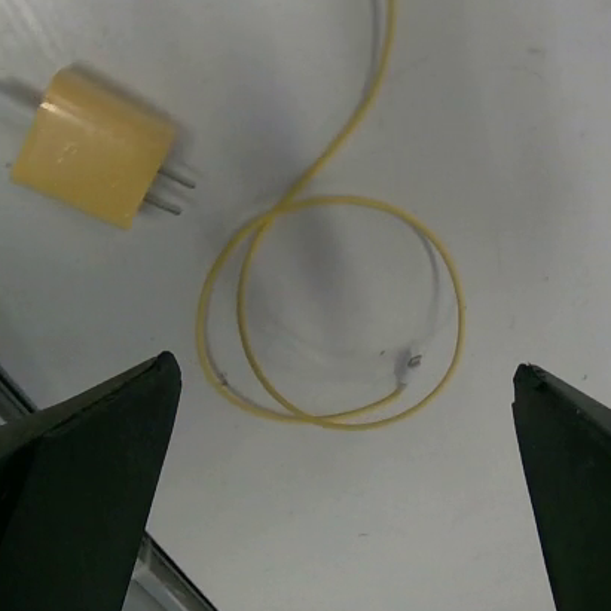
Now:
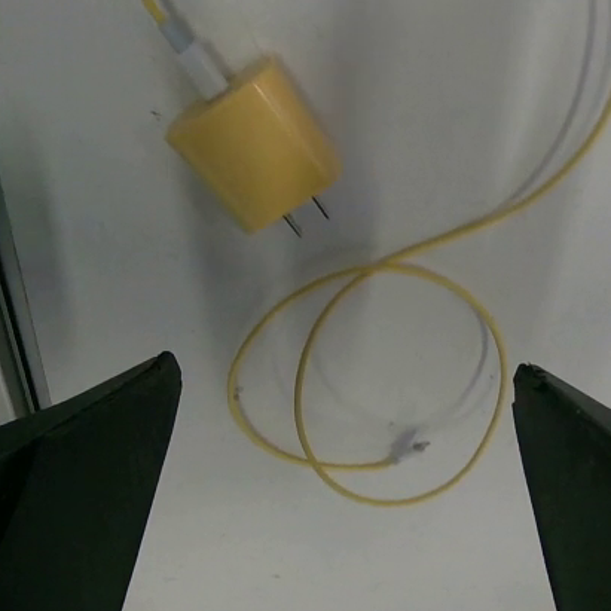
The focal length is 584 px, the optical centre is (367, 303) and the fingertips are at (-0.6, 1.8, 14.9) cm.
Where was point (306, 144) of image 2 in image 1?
[121, 128]
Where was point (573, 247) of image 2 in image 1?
[454, 113]
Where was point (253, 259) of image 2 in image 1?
[162, 252]
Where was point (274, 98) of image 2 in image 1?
[65, 101]
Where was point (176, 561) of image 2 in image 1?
[262, 549]
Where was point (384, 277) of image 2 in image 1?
[287, 219]
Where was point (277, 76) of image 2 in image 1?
[67, 81]
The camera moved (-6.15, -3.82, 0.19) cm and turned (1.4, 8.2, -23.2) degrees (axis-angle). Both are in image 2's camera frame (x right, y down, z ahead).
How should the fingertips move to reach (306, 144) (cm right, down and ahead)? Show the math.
Match in image 1: (121, 128)
Lens distortion: small
With the camera's turn undone = (121, 128) rotated by (-1.4, -8.2, 23.2) degrees = (115, 28)
Shift in x = 115 − 306 = -191 px
Pixels from centre = 115 − 367 = -252 px
Depth = (focal length × move right − pixels from centre × move ahead) ÷ shift = (584 × (-6.15) − (-252) × 0.19) ÷ (-191) = (-3591.6 − (-47.88)) ÷ (-191) = -3543.72 ÷ (-191) = 18.6 cm
Right of the camera = (x − centre x) × depth ÷ focal length = (306 − 367) × 18.6 ÷ 584 = -1.9 cm
Down from the camera = (y − centre y) × depth ÷ focal length = (144 − 303) × 18.6 ÷ 584 = -5.1 cm
From the fingertips = (right, down, depth) − fingertips = (-1.9, -5.1, 18.6) − (-0.6, 1.8, 14.9) = (-1.3, -6.9, 3.7) cm
Would the fingertips close on that exact spot? no
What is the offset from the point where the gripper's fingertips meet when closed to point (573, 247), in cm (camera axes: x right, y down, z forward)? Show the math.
Match in image 1: (454, 113)
Lens distortion: small
With the camera's turn undone = (454, 113) rotated by (-1.4, -8.2, 23.2) degrees = (435, 164)
Shift in x = 435 − 573 = -138 px
Pixels from centre = 435 − 367 = 68 px
Depth = (focal length × move right − pixels from centre × move ahead) ÷ shift = (584 × (-6.15) − 68 × 0.19) ÷ (-138) = (-3591.6 − 12.92) ÷ (-138) = -3604.52 ÷ (-138) = 26.1 cm
Right of the camera = (x − centre x) × depth ÷ focal length = (573 − 367) × 26.1 ÷ 584 = 9.2 cm
Down from the camera = (y − centre y) × depth ÷ focal length = (247 − 303) × 26.1 ÷ 584 = -2.5 cm
From the fingertips = (right, down, depth) − fingertips = (9.2, -2.5, 26.1) − (-0.6, 1.8, 14.9) = (9.8, -4.3, 11.2) cm
Would the fingertips close on that exact spot? no
